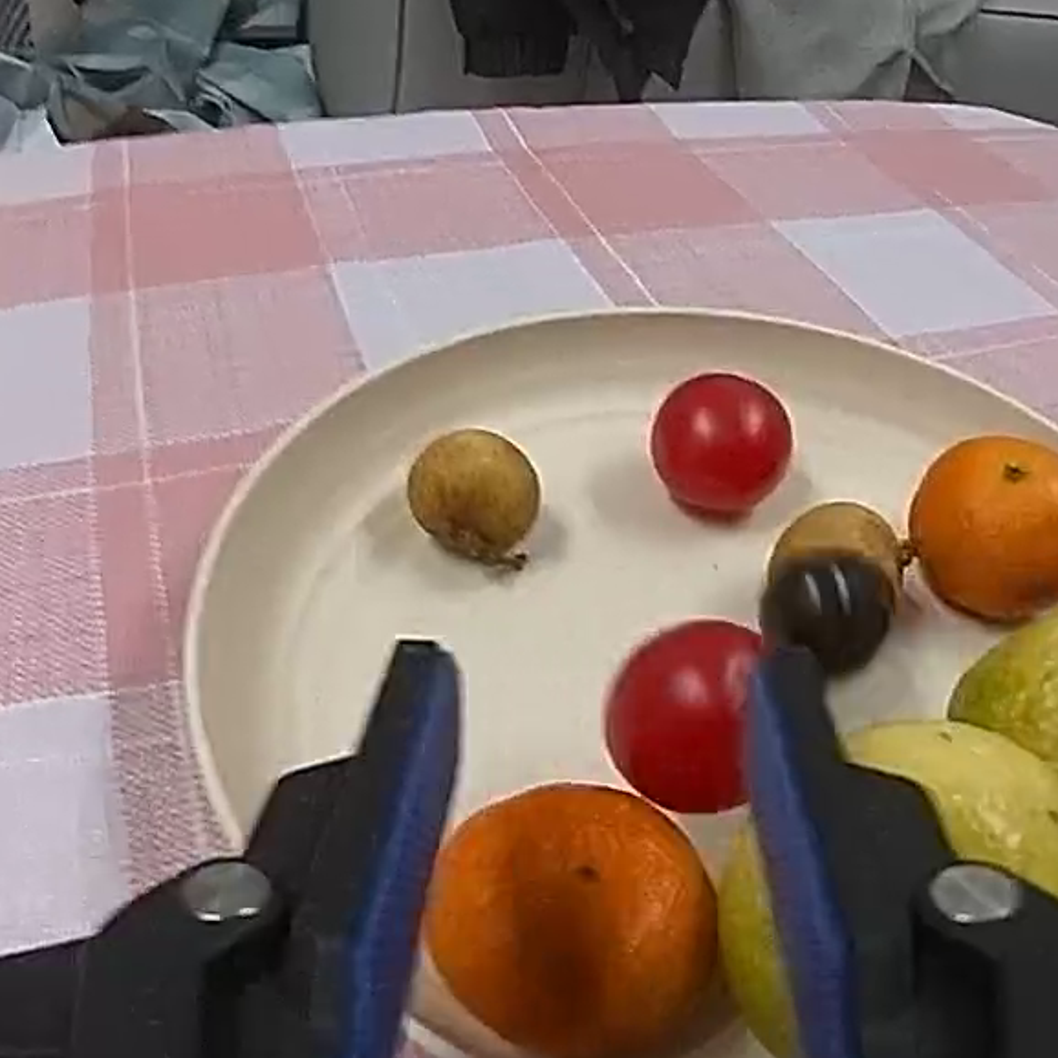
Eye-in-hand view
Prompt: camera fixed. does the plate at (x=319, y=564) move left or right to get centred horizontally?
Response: Right

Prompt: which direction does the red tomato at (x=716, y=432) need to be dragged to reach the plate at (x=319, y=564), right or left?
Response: Left

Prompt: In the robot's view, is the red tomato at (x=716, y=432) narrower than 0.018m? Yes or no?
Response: No

